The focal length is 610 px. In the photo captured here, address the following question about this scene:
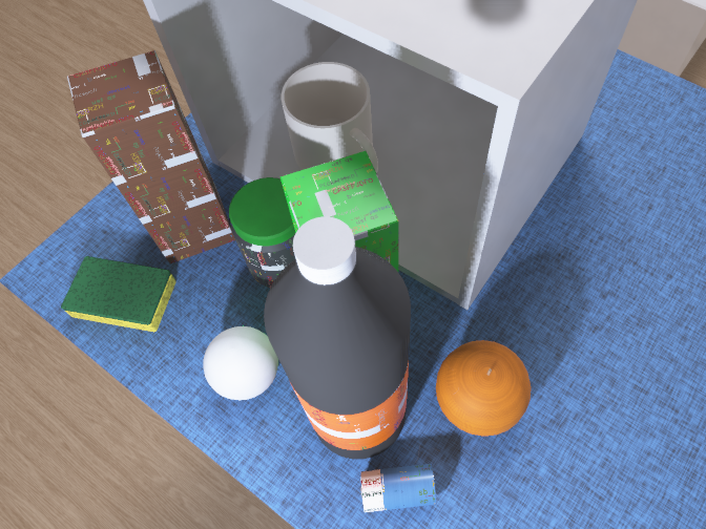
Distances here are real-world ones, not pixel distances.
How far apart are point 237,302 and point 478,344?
25.2cm

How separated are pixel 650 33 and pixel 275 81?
1.260m

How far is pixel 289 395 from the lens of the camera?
1.918 ft

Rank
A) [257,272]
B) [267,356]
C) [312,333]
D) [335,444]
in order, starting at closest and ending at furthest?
[312,333] < [335,444] < [267,356] < [257,272]

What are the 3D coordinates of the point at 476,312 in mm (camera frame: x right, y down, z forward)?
(124, 48, 612)

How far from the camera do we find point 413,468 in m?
0.519

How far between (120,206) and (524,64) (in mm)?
498

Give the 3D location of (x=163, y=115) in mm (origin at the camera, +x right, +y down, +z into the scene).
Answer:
(-149, -117, 492)

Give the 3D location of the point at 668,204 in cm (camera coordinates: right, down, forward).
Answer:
(34.8, -6.7, 65.8)

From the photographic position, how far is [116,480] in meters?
1.299

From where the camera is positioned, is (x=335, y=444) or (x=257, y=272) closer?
(x=335, y=444)

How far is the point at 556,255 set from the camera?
2.088 ft

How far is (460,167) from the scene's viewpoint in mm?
683

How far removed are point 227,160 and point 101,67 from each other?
0.686ft

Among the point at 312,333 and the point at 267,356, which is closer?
the point at 312,333

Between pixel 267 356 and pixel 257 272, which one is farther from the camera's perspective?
pixel 257 272

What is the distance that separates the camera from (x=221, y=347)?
0.542 meters

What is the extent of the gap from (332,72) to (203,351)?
32.0cm

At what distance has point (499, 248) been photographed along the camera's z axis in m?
0.587

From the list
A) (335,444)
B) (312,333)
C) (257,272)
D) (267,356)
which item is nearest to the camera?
(312,333)

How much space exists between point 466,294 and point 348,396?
0.799ft

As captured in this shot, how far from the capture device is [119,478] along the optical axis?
1.300m

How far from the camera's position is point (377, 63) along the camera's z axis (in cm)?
76.6
